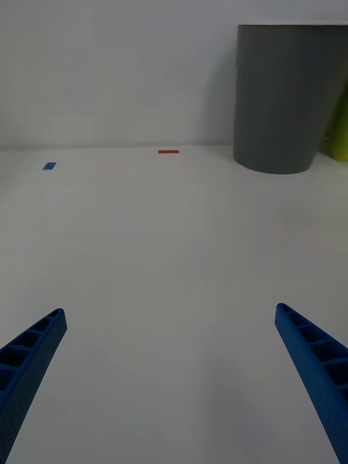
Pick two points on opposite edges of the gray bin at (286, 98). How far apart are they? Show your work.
Real size: about 22.8 cm
Opposite edges: (288, 173), (293, 24)
Size in pixels = sqrt((293 - 288)^2 + (173 - 24)^2) = 149 px
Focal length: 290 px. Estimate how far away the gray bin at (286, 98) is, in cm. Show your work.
Depth = focal length * real size / size in pixels = 290 * 22.8 / 149 = 44.4 cm
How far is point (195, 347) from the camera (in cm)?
23.9
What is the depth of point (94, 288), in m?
0.294
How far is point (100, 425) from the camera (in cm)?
19.1
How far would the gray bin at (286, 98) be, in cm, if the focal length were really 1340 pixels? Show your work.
Depth = focal length * real size / size in pixels = 1340 * 22.8 / 149 = 205.0 cm
